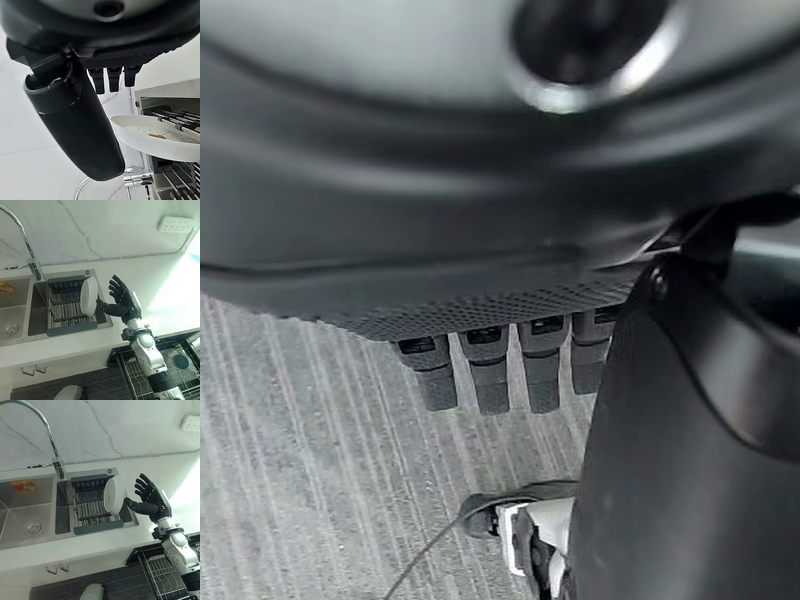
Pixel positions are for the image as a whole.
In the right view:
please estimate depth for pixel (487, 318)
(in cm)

It's 9.7 cm away.

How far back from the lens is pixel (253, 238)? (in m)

I'd say 0.060 m.

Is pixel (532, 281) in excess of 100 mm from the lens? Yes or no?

No.

